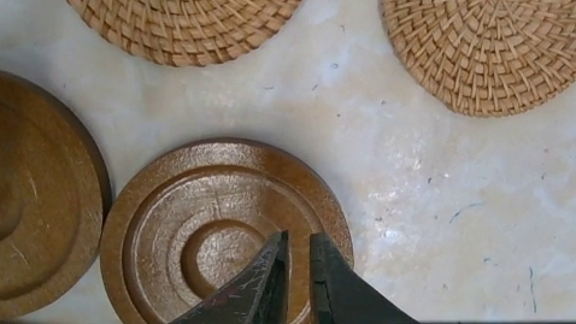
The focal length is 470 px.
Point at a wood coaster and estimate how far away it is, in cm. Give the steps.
Location: (12, 239)
Opposite edges: (18, 77), (18, 316)
Apparent span = 316 - 77 = 239 px
True span: about 10.3 cm
Distance from the camera = focal length * true span / apparent span = 470 * 10.3 / 239 = 20.3 cm
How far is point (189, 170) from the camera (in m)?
0.195
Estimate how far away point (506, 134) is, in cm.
20.9
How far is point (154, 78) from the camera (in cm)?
19.6
